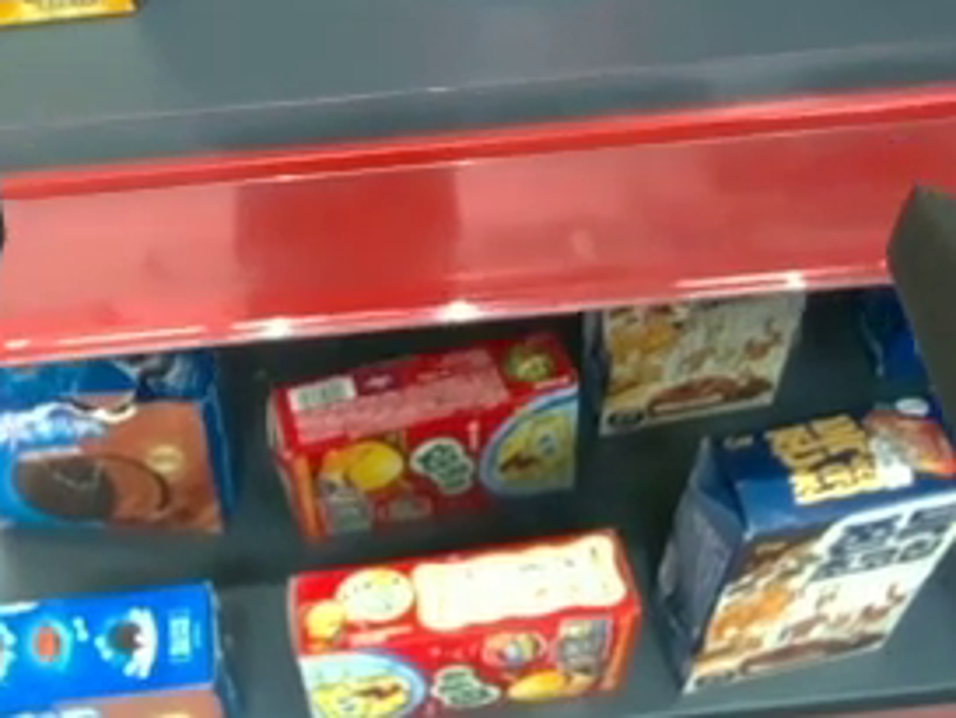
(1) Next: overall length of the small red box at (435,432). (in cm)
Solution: It's 14.2 cm long.
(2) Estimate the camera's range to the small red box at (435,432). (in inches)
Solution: Somewhere near 21.1 in.
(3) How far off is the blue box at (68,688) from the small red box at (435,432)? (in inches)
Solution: The distance is about 7.7 in.
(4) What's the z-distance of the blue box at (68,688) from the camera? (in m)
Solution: The depth is 0.473 m.
